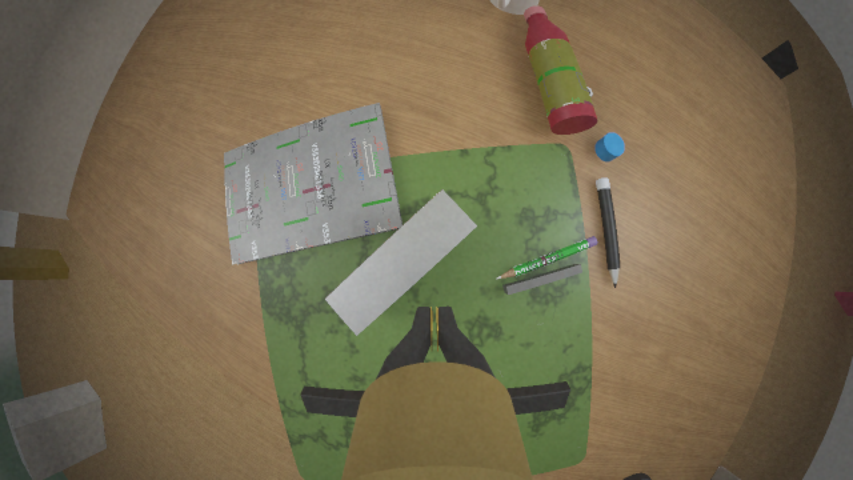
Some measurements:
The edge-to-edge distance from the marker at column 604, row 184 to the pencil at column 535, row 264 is 1.2 centimetres.
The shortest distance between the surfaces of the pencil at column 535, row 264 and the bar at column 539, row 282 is 0.5 centimetres.
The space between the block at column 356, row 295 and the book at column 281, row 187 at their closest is 1.3 centimetres.
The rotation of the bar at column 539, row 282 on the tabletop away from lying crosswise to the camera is 14°.
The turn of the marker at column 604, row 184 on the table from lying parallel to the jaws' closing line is 85°.
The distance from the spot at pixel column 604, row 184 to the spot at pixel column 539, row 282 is 13.9 centimetres.
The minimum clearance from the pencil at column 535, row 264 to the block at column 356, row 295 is 5.5 centimetres.
